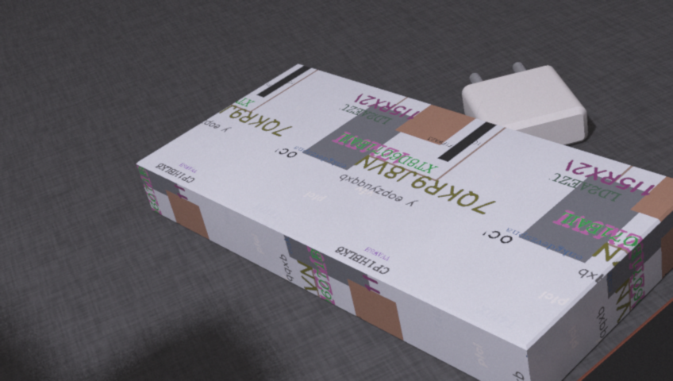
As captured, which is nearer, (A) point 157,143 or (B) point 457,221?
(B) point 457,221

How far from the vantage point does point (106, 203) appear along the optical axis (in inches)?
16.81

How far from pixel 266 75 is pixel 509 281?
228 mm

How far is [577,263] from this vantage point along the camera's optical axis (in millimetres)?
302

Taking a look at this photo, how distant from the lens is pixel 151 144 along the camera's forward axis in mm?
462

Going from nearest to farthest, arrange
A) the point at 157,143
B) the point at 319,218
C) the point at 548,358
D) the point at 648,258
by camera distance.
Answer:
1. the point at 548,358
2. the point at 648,258
3. the point at 319,218
4. the point at 157,143

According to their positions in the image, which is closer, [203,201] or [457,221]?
[457,221]

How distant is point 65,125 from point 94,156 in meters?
0.04

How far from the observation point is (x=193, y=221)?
1.285 feet

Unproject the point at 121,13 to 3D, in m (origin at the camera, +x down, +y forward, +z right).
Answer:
(-0.102, 0.599, -0.125)

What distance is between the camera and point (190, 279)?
0.37 metres

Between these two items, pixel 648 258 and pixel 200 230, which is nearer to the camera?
pixel 648 258

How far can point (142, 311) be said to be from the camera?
1.189 feet

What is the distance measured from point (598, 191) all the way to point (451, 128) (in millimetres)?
68

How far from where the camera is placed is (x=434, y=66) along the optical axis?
0.47m

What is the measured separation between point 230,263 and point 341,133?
6.4 cm

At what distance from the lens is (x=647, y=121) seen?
0.40 m

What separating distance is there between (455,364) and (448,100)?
164 mm

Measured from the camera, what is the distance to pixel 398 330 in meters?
0.32

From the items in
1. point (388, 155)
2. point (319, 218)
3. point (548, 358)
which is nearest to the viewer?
point (548, 358)

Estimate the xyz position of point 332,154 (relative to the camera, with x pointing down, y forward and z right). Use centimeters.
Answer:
(-1.3, 37.9, -0.1)

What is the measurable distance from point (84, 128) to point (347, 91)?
14.2 cm

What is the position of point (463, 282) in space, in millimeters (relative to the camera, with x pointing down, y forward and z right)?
(27, 305, 37)
